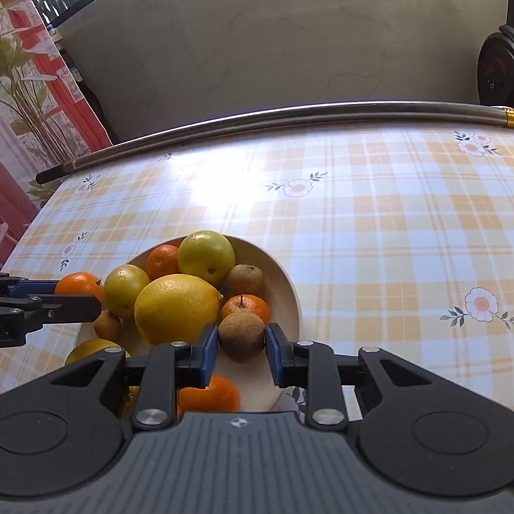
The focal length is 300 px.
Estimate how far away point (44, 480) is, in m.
0.03
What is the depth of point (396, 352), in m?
0.18
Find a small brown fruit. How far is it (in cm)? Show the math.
Location: (242, 329)
Edge pixels: (241, 311), (241, 363)
Apparent size = 363 - 311 = 52 px
Real size ≈ 2.5 cm
Distance = focal length × real size / apparent size = 300 × 2.5 / 52 = 14.4 cm
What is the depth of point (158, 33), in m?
1.12
